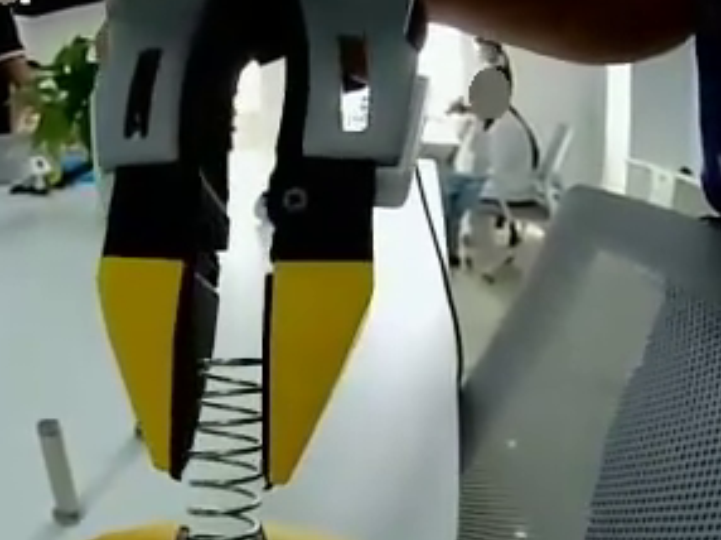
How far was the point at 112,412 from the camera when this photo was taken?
0.316 metres

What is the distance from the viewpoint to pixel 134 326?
106 millimetres

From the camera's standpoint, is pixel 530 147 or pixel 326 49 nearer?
pixel 326 49

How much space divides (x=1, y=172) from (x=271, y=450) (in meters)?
1.494

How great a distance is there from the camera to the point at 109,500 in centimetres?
23.7

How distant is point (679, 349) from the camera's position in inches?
8.59

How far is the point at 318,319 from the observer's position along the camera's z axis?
4.17 inches

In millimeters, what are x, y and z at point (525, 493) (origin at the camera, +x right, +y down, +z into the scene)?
(92, 114, 255)

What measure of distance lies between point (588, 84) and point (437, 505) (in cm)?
482.2

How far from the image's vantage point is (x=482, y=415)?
34.4 cm

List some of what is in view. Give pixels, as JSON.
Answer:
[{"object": "spring", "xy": [225, 478]}]

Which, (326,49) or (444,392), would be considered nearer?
(326,49)

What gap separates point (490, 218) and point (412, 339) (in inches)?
143.66

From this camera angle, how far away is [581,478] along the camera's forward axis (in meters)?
0.233

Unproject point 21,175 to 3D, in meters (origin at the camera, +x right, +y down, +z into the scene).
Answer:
(-0.897, -0.265, 1.206)

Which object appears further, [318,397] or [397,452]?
[397,452]

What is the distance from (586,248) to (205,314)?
0.896 ft

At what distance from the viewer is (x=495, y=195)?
3.941m
